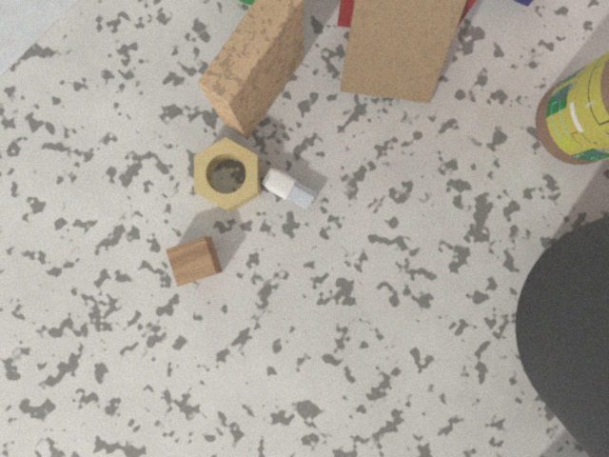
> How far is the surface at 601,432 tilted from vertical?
approximately 9 deg
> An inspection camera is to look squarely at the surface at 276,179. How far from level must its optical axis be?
approximately 86 deg
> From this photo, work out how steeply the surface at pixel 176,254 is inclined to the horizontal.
approximately 0 deg
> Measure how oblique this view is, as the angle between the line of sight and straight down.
approximately 2 deg
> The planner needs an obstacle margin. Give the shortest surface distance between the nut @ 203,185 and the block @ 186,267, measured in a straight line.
approximately 2.0 cm
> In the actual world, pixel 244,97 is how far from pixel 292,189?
approximately 7.3 cm
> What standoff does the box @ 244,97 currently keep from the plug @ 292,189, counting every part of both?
approximately 2.5 cm
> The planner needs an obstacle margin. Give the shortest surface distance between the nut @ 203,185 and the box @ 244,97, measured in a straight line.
approximately 0.8 cm
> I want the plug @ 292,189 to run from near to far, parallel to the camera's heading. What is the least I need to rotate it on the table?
approximately 60 deg
